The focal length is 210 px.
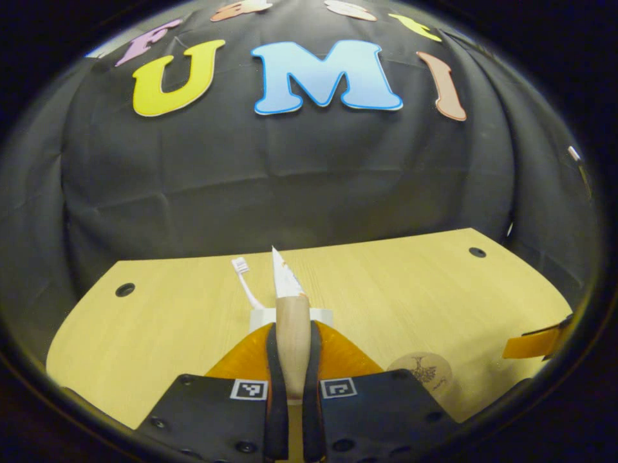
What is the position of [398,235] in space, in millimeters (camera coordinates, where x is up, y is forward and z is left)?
(-11, 589, -276)

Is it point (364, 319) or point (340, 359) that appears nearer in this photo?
point (340, 359)

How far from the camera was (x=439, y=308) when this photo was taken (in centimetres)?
27.3

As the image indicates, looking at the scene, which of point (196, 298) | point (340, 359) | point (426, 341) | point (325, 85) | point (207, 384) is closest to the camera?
point (207, 384)

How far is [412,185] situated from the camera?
532mm

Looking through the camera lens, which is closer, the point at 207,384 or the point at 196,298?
the point at 207,384

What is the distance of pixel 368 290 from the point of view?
0.336 m

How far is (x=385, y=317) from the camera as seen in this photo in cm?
27.3

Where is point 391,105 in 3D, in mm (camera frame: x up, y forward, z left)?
(388, 430, -238)

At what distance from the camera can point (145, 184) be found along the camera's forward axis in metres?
0.447

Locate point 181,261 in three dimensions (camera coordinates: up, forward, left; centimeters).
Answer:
(-8.3, 43.1, 31.2)

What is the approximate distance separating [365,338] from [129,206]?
0.722 m

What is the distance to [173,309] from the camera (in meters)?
0.273

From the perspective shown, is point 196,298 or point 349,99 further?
point 349,99

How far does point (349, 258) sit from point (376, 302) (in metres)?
0.154

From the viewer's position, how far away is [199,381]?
0.055 m

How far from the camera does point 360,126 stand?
470mm

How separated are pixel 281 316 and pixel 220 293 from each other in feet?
0.871

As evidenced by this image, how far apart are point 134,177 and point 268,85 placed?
1.606 feet

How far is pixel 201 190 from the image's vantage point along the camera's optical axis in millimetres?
486

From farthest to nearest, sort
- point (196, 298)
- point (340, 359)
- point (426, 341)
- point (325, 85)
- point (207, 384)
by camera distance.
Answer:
point (325, 85) → point (196, 298) → point (426, 341) → point (340, 359) → point (207, 384)

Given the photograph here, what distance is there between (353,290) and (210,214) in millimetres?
422

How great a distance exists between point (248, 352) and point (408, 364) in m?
0.217
